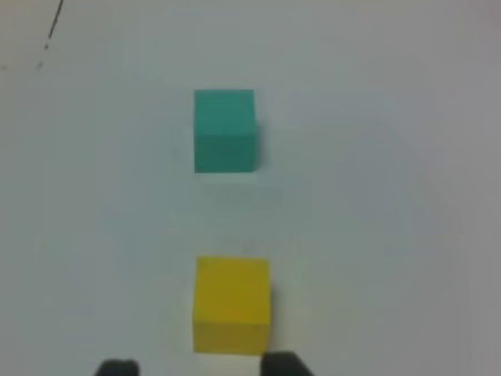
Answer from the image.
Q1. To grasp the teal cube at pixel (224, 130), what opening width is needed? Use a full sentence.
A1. A grasp on the teal cube at pixel (224, 130) requires a jaw opening of about 3.8 centimeters.

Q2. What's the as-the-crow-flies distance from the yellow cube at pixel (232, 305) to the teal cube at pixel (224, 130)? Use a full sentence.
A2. distance from the yellow cube at pixel (232, 305) to the teal cube at pixel (224, 130) is roughly 11.9 centimeters

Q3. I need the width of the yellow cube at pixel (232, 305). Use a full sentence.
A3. The span of the yellow cube at pixel (232, 305) from edge to edge is 3.8 centimeters.

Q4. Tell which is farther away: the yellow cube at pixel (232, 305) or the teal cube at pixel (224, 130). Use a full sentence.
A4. Between the yellow cube at pixel (232, 305) and the teal cube at pixel (224, 130), the greater distance from the camera belongs to the teal cube.

